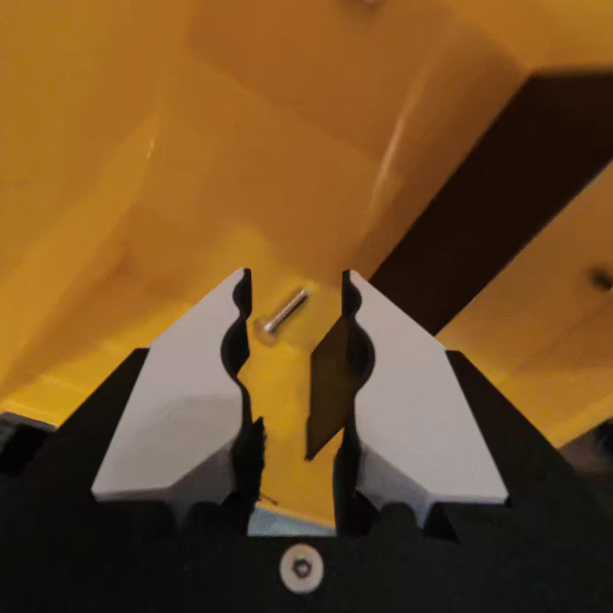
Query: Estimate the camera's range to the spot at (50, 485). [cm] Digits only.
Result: 6.2
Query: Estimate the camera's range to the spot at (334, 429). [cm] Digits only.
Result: 17.5
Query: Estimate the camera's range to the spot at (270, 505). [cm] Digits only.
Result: 16.7
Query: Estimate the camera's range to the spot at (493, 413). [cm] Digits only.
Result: 7.8
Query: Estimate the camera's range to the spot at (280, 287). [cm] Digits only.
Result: 22.0
